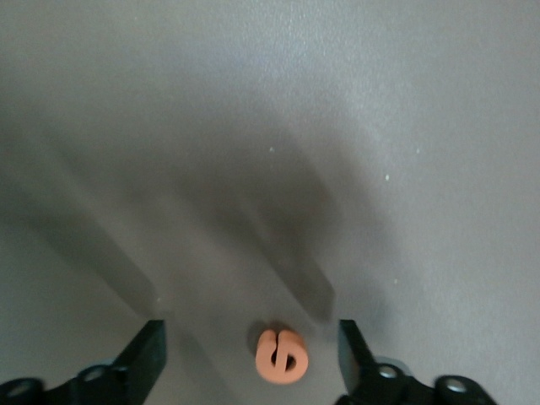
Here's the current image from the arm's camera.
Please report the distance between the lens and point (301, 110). 13.2 centimetres
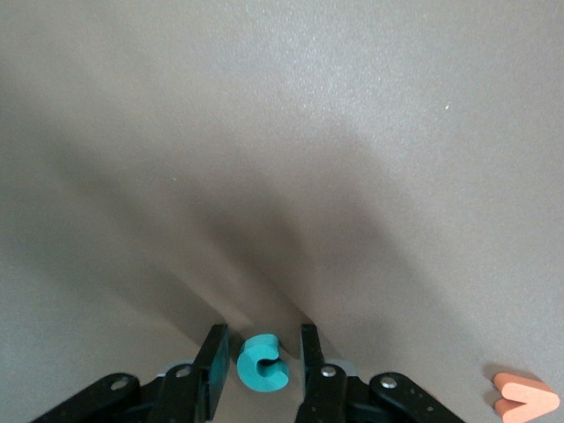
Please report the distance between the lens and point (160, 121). 13.7 centimetres
